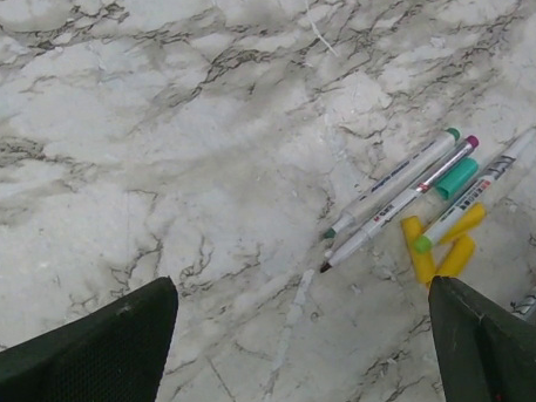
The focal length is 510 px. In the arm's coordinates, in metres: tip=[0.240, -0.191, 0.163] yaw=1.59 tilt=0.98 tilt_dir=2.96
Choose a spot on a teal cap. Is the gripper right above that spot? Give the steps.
Teal cap: at (459, 176)
Spot straight below the gripper: (238, 277)
Offset right in the picture ≈ 0.139 m
Offset up in the picture ≈ 0.063 m
Picture right, in the arm's axes = (cos(yaw), sin(yaw)) = (cos(1.59), sin(1.59)) = (-0.019, 1.000)
Picture up, in the arm's axes = (-sin(yaw), cos(yaw)) = (-1.000, -0.019)
Move = offset right * picture right + offset up * picture up = 0.139 * (-0.019, 1.000) + 0.063 * (-1.000, -0.019) = (-0.066, 0.138) m
Goal = tip + move = (0.240, -0.191) + (-0.066, 0.138) = (0.174, -0.053) m
Length of the move = sqrt((-0.066)^2 + 0.138^2) = 0.153 m
Lined up (within 0.02 m)? 0.153 >= 0.02, so no
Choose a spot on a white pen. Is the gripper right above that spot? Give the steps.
White pen: at (368, 230)
Spot straight below the gripper: (238, 277)
Offset right in the picture ≈ 0.078 m
Offset up in the picture ≈ 0.028 m
Picture right, in the arm's axes = (cos(yaw), sin(yaw)) = (cos(1.59), sin(1.59)) = (-0.019, 1.000)
Picture up, in the arm's axes = (-sin(yaw), cos(yaw)) = (-1.000, -0.019)
Move = offset right * picture right + offset up * picture up = 0.078 * (-0.019, 1.000) + 0.028 * (-1.000, -0.019) = (-0.029, 0.077) m
Goal = tip + move = (0.240, -0.191) + (-0.029, 0.077) = (0.211, -0.114) m
Length of the move = sqrt((-0.029)^2 + 0.077^2) = 0.082 m
Lined up (within 0.02 m)? 0.082 >= 0.02, so no
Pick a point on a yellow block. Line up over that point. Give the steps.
Yellow block: at (423, 259)
Spot straight below the gripper: (238, 277)
Offset right in the picture ≈ 0.114 m
Offset up in the picture ≈ 0.010 m
Picture right, in the arm's axes = (cos(yaw), sin(yaw)) = (cos(1.59), sin(1.59)) = (-0.019, 1.000)
Picture up, in the arm's axes = (-sin(yaw), cos(yaw)) = (-1.000, -0.019)
Move = offset right * picture right + offset up * picture up = 0.114 * (-0.019, 1.000) + 0.010 * (-1.000, -0.019) = (-0.012, 0.114) m
Goal = tip + move = (0.240, -0.191) + (-0.012, 0.114) = (0.228, -0.077) m
Length of the move = sqrt((-0.012)^2 + 0.114^2) = 0.115 m
Already lined up (within 0.02 m)? 0.115 >= 0.02, so no
